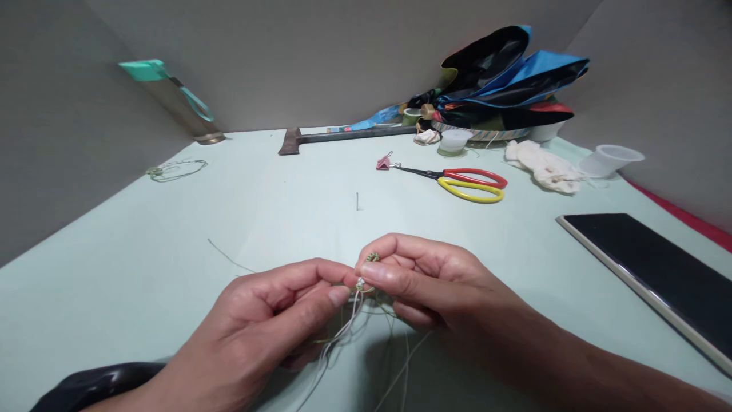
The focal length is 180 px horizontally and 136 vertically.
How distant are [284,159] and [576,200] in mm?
456

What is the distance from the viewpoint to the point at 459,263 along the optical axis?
0.353 ft

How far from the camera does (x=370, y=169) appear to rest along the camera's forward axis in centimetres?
30.8

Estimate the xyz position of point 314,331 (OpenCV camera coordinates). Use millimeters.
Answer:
(-22, 86, 92)

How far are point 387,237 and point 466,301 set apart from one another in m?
0.062

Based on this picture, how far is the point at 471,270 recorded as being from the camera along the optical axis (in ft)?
0.344

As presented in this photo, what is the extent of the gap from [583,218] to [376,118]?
422 millimetres

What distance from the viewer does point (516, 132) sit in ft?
1.040

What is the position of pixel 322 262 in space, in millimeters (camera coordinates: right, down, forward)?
(-23, 50, 119)

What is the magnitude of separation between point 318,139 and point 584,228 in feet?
1.474

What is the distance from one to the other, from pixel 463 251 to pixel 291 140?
39.9 centimetres

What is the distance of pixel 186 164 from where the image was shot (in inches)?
13.96

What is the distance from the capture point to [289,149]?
36.4 cm

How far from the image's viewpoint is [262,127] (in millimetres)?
1431

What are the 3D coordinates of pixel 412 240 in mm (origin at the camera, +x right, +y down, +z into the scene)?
(39, 33, 127)

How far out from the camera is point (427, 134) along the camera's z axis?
35.9 cm

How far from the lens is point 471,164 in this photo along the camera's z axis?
1.009 feet
